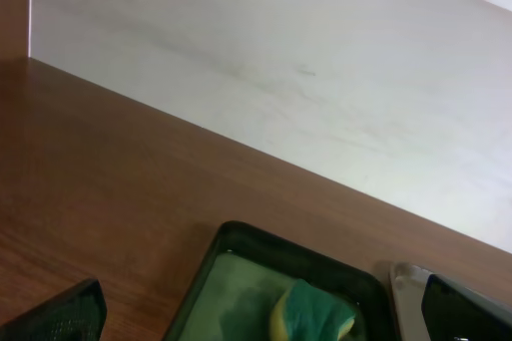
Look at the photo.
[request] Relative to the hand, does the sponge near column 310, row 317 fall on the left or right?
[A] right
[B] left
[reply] [A] right
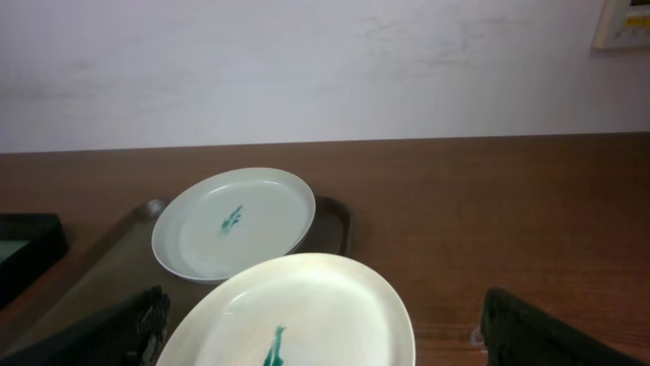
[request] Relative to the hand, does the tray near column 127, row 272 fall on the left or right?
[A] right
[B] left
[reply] [B] left
